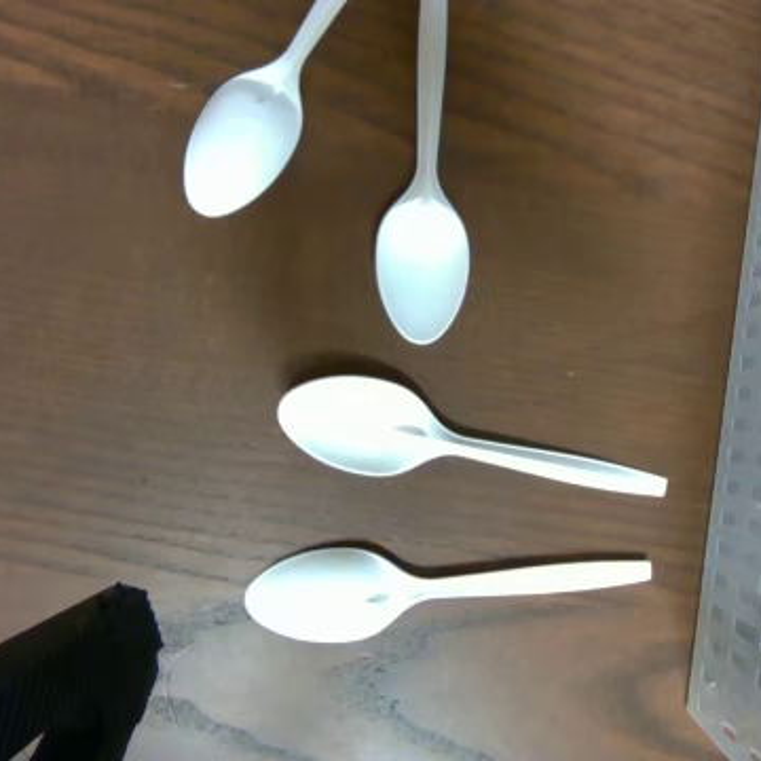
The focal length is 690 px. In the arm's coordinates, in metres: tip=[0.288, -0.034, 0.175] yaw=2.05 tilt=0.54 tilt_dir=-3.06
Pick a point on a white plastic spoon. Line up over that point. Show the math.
White plastic spoon: at (246, 130)
Where the gripper would land: (363, 481)
Gap right in the image ≈ -0.047 m
Gap up in the image ≈ 0.135 m
Image right, in the arm's axes = (cos(yaw), sin(yaw)) = (cos(2.05), sin(2.05)) = (-0.461, 0.887)
Image up, in the arm's axes = (-sin(yaw), cos(yaw)) = (-0.887, -0.461)
Move = gap right * image right + gap up * image up = -0.047 * (-0.461, 0.887) + 0.135 * (-0.887, -0.461) = (-0.098, -0.104) m
Goal = tip + move = (0.288, -0.034) + (-0.098, -0.104) = (0.190, -0.138) m
Length of the move = sqrt((-0.098)^2 + (-0.104)^2) = 0.143 m
Lined up already (within 0.02 m)? 0.143 >= 0.02, so no
